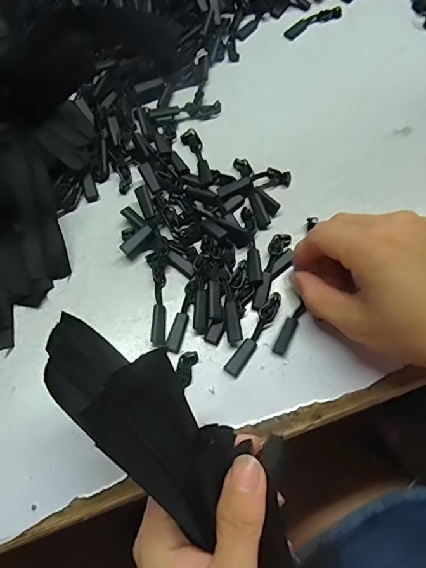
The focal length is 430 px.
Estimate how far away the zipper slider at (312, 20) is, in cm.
37.4
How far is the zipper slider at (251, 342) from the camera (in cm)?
25.7
